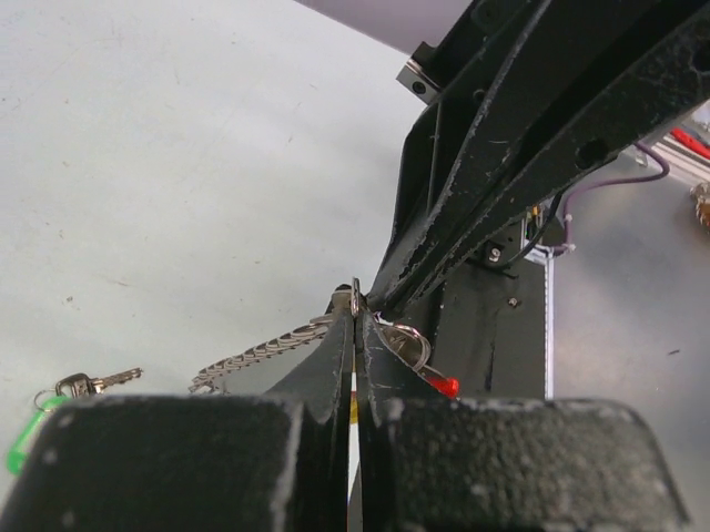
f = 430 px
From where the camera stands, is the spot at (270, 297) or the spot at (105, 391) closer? the spot at (105, 391)
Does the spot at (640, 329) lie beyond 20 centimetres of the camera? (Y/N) Y
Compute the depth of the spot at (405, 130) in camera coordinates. 55.3 centimetres
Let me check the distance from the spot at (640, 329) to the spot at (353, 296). 48.0 centimetres
